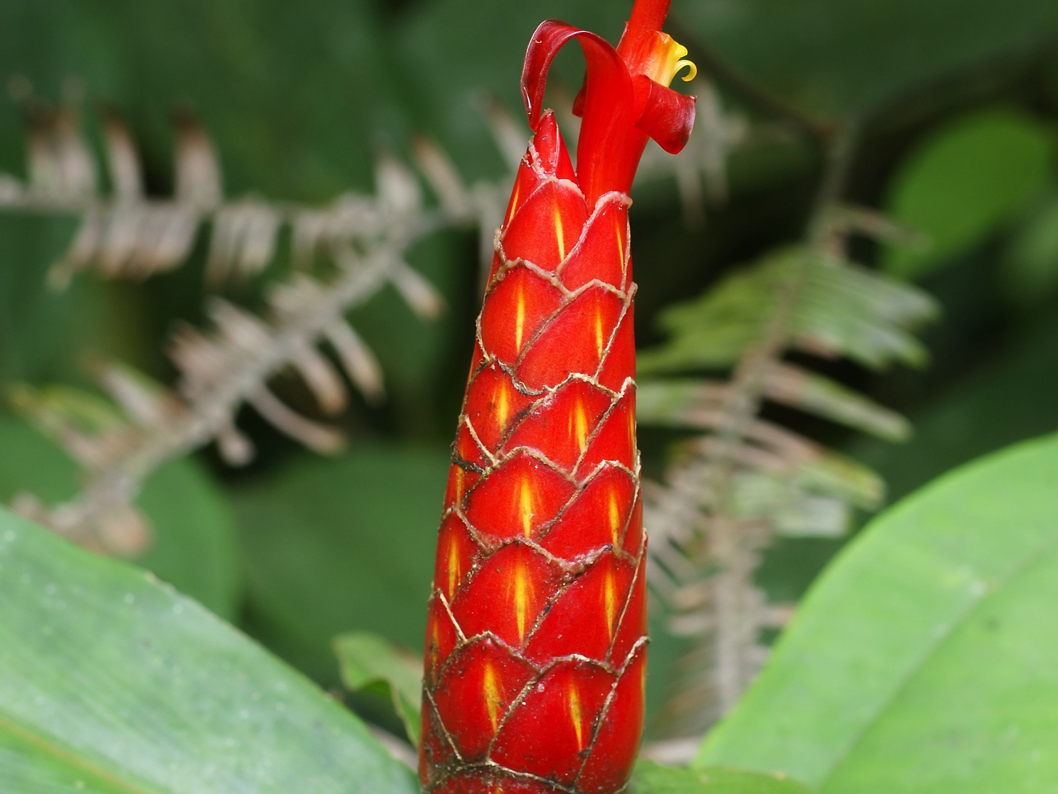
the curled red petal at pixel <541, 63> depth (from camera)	29 centimetres
